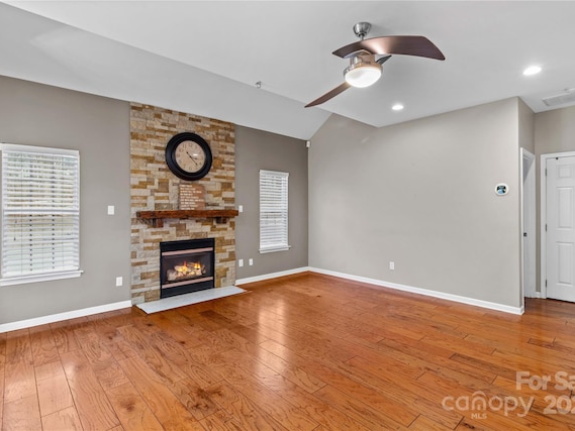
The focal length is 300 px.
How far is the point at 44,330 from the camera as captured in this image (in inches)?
140

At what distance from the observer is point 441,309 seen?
4.10m

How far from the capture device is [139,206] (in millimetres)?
4441

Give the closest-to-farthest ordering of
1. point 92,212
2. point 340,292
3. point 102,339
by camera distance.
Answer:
point 102,339 → point 92,212 → point 340,292

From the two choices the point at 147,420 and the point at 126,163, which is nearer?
the point at 147,420

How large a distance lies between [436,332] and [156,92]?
4.78m

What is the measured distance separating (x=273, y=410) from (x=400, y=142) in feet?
14.5

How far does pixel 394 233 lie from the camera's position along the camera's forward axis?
5.17 metres

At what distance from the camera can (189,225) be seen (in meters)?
4.95

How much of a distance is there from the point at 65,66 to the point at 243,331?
372 centimetres

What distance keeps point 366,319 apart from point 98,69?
4532 mm

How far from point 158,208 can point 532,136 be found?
5751 mm

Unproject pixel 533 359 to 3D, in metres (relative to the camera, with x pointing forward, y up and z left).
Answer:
(2.70, -1.34, -2.28)

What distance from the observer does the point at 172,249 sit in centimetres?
476

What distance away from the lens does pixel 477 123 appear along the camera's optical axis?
4.17 metres

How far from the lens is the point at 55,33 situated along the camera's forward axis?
314 cm

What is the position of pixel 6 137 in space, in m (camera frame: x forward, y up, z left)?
(3.52, 0.89, 3.20)

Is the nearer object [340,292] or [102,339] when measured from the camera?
[102,339]

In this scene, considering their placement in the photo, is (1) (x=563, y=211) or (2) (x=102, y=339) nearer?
(2) (x=102, y=339)

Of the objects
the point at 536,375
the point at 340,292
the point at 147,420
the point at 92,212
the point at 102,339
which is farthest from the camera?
the point at 340,292

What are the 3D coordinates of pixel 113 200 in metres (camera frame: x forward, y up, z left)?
(4.23, 0.21, 2.40)

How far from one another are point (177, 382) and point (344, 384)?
1.36m

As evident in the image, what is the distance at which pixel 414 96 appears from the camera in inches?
151
